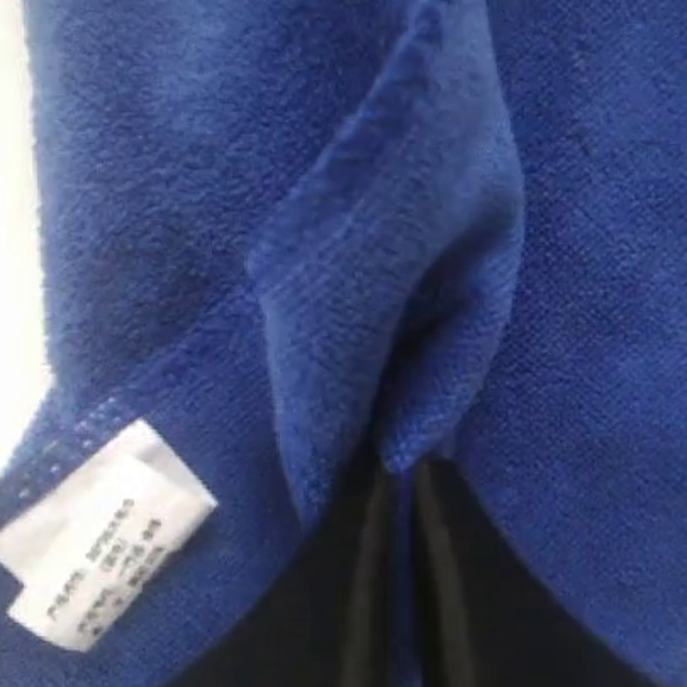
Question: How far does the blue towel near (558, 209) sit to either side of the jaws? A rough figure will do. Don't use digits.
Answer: one inch to the right

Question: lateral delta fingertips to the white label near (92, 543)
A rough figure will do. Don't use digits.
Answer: two inches to the left

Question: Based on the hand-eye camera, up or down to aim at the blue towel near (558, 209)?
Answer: up

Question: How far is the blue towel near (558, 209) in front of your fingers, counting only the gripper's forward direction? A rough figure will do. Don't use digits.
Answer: one inch

